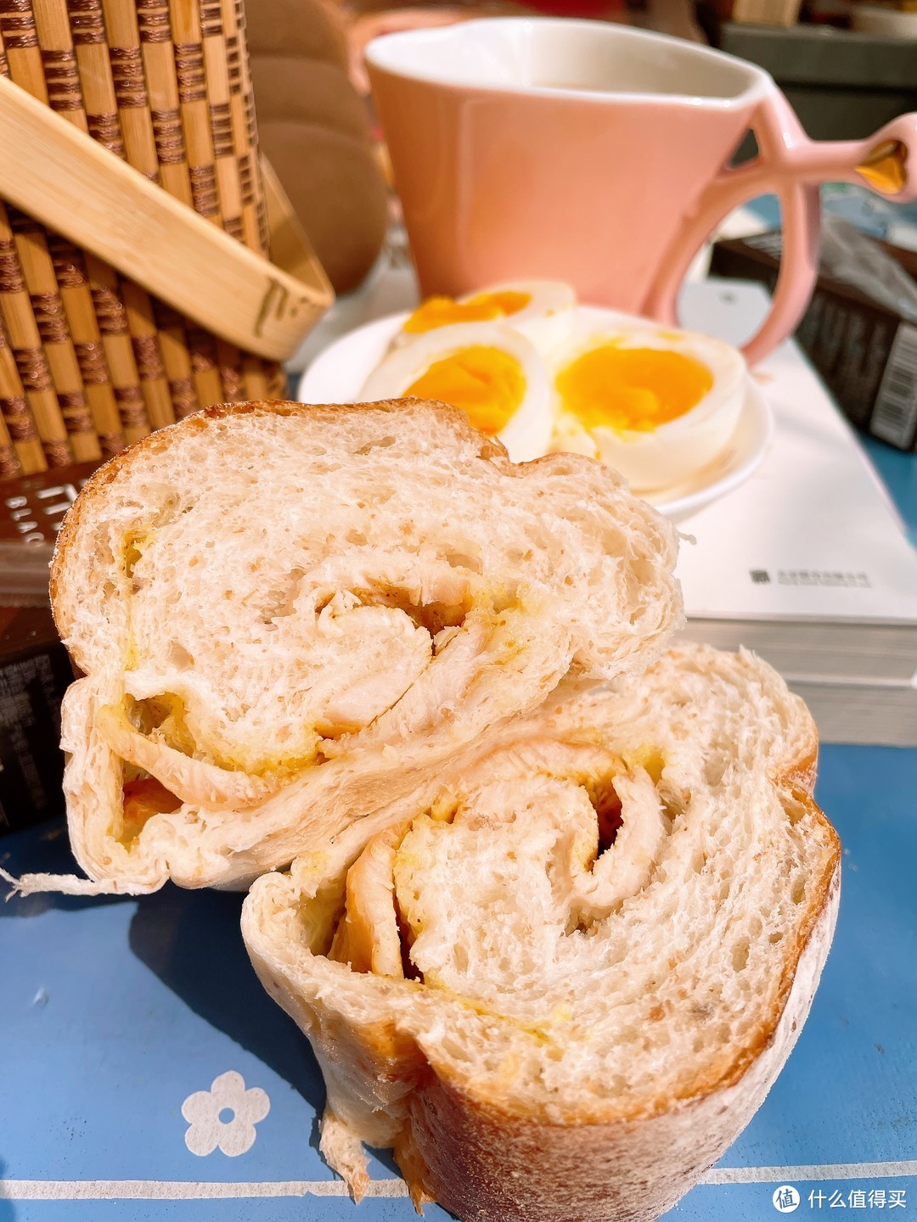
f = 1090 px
The halved boiled egg at 647,399 has a depth from the camera of 9.8 in.
The distance from the camera to the savory bread roll at 324,625 is 7.2 in.
Taking depth into account, the savory bread roll at 324,625 and the runny egg yolk at 631,386 are 4.3 in apart.
As the crow flies, the spot at 693,351 to the halved boiled egg at 647,399 is 0.8 in.
The actual distance between the spot at 261,447 and the spot at 53,336 is close to 2.9 in.
